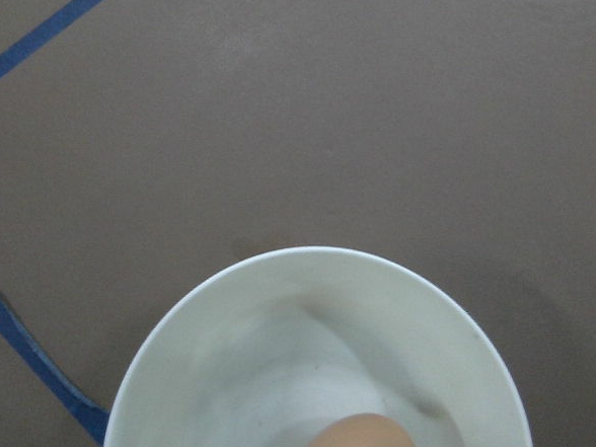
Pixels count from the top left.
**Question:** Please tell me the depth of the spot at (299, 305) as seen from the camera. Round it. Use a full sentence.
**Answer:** The spot at (299, 305) has a depth from the camera of 18 centimeters.

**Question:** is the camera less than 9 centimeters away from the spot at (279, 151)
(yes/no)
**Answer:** no

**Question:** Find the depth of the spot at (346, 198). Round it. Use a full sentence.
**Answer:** The distance between the lens and the spot at (346, 198) is 20 centimeters.

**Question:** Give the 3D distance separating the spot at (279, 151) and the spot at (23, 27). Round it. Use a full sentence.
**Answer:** The distance separating the spot at (279, 151) and the spot at (23, 27) is roughly 13 centimeters.

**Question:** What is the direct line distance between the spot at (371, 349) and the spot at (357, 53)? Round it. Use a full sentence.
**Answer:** The spot at (371, 349) and the spot at (357, 53) sit about 13 centimeters from each other.

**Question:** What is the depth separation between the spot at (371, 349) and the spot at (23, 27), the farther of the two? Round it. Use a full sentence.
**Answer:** The depth of the spot at (23, 27) minus the depth of the spot at (371, 349) comes out to 4 centimeters.

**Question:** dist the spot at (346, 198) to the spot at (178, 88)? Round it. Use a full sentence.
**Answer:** The segment joining the spot at (346, 198) and the spot at (178, 88) has a length of 9 centimeters.

